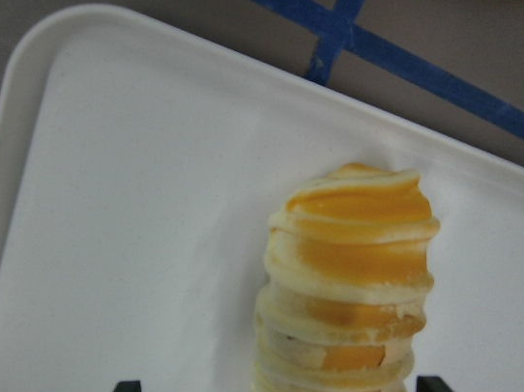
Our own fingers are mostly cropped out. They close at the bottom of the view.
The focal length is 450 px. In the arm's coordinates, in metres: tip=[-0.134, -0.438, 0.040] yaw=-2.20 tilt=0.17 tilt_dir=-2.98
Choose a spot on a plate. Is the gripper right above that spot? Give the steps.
Plate: pixel (147, 149)
Spot straight below the gripper: (267, 364)
Gap right in the image ≈ -0.043 m
Gap up in the image ≈ 0.083 m
Image right, in the arm's axes = (cos(yaw), sin(yaw)) = (cos(-2.20), sin(-2.20)) = (-0.589, -0.808)
Image up, in the arm's axes = (-sin(yaw), cos(yaw)) = (0.808, -0.589)
Move = gap right × image right + gap up × image up = -0.043 × (-0.589, -0.808) + 0.083 × (0.808, -0.589) = (0.092, -0.014) m
Goal = tip + move = (-0.134, -0.438) + (0.092, -0.014) = (-0.042, -0.452) m
Length of the move = √(0.092² + (-0.014)²) = 0.093 m
Lined up (within 0.02 m)? 0.093 ≥ 0.02, so no
